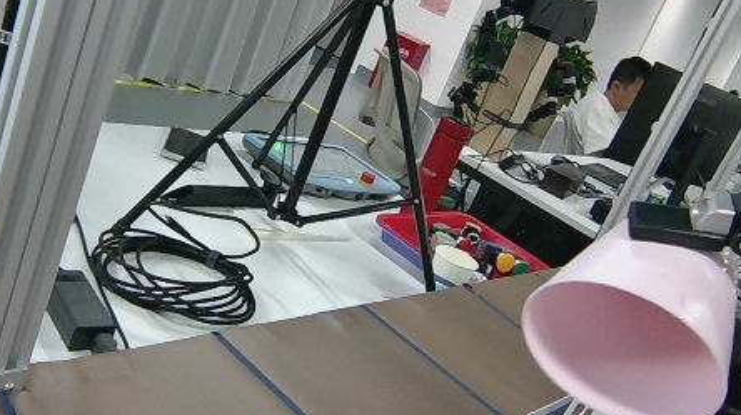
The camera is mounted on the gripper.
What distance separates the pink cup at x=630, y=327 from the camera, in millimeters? 376 millimeters.
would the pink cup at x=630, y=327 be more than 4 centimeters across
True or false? True.
